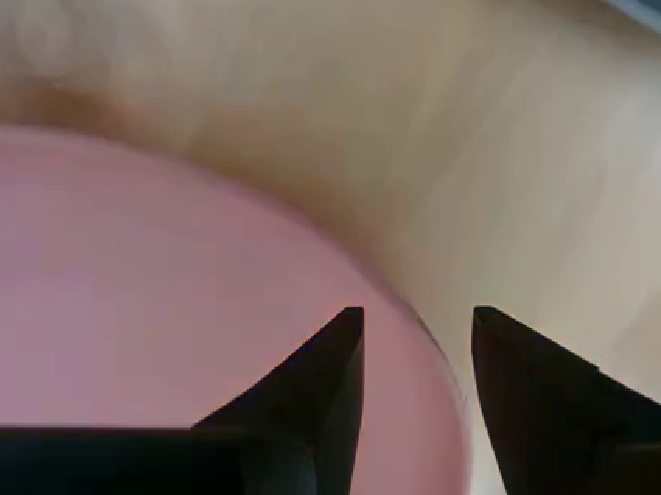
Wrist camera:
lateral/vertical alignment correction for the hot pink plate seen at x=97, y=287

Left by 7.9 cm, up by 0.1 cm.

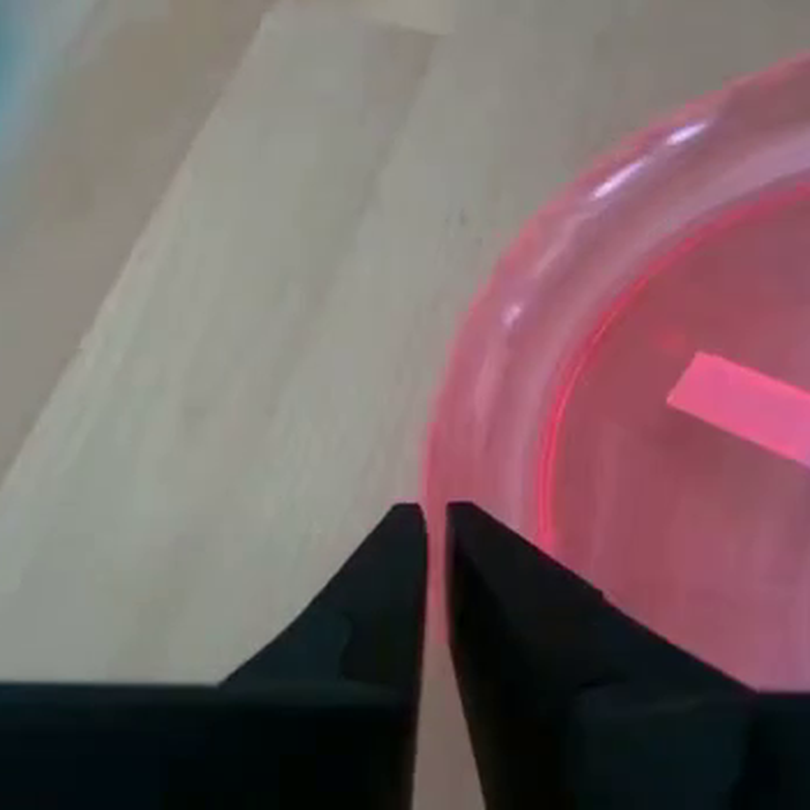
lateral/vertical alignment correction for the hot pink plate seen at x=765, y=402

Right by 6.4 cm, up by 0.9 cm.

